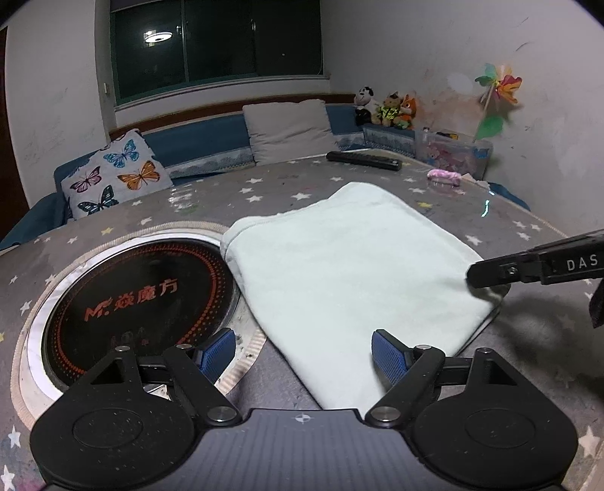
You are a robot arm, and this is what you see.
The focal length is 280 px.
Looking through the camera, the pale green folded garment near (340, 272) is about 22 centimetres away.
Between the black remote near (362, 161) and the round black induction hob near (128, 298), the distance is 49 centimetres.
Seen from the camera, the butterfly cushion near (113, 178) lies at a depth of 122 centimetres.
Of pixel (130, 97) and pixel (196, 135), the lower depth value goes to pixel (196, 135).
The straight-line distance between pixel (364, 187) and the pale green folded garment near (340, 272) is 12 centimetres.
